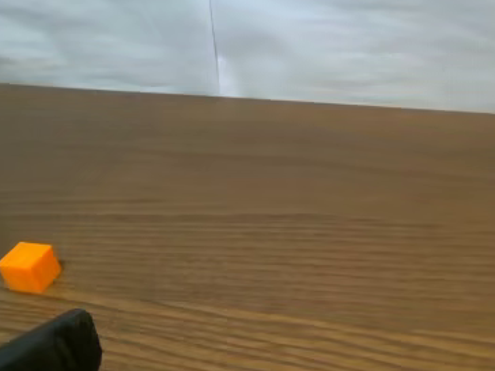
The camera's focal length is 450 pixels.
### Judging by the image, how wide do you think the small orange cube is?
1.6 inches

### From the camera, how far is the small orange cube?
12.5 inches

